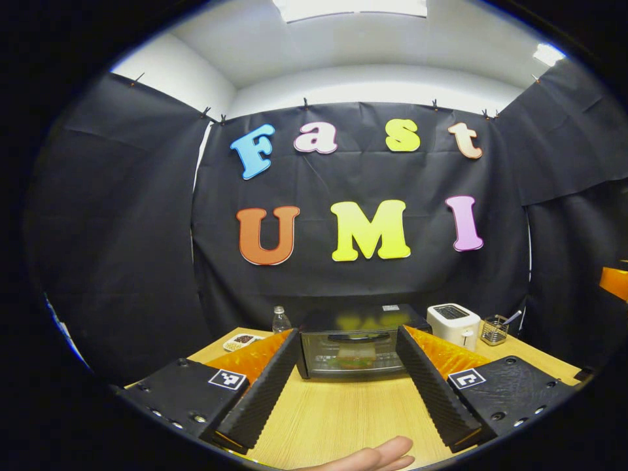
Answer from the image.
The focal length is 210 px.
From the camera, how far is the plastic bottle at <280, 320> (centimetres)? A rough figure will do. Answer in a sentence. The plastic bottle at <280, 320> appears at a camera distance of 58cm.
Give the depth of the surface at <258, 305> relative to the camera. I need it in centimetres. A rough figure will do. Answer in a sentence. The distance from the camera to the surface at <258, 305> is 91cm.
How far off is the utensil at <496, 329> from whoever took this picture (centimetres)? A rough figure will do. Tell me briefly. The utensil at <496, 329> is at a depth of 40cm.
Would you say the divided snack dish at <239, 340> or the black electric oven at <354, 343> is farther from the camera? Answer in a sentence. Between the divided snack dish at <239, 340> and the black electric oven at <354, 343>, the more distant from the lens is the divided snack dish.
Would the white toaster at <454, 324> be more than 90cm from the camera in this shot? No
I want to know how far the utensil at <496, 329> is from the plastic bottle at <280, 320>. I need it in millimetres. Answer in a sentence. Measured point to point, the utensil at <496, 329> and the plastic bottle at <280, 320> are 693mm apart.
